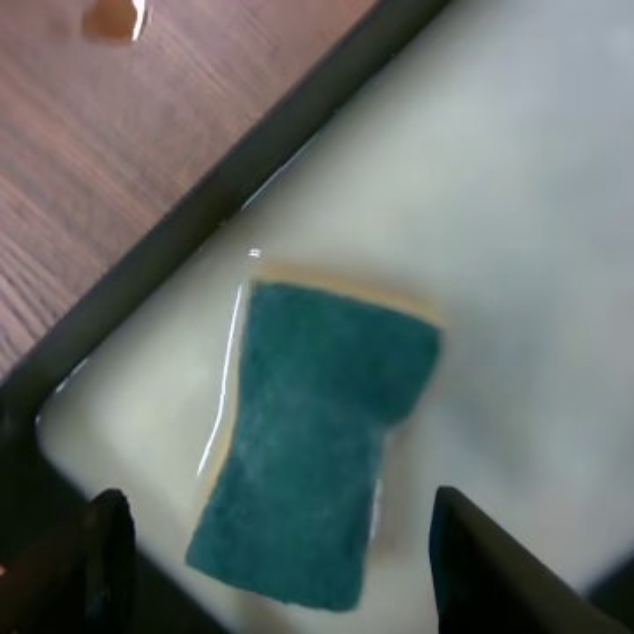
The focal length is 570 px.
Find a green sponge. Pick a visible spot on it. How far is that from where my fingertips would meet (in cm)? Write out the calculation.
Where the fingertips would meet: pixel (276, 520), depth ≈ 9.5 cm
Green sponge: pixel (317, 439), depth ≈ 15.7 cm
Forward = object depth - fingertip depth = 15.7 - 9.5 = 6.2 cm
Right of the fingertips ≈ 1.1 cm
Down from the fingertips ≈ -0.1 cm
Straight-line distance = sqrt(forward^2 + right^2 + down^2) = sqrt(6.2^2 + 1.1^2 + (-0.1)^2) = 6.3 cm
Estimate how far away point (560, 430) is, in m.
0.181
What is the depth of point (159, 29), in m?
0.169
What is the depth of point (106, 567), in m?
0.084
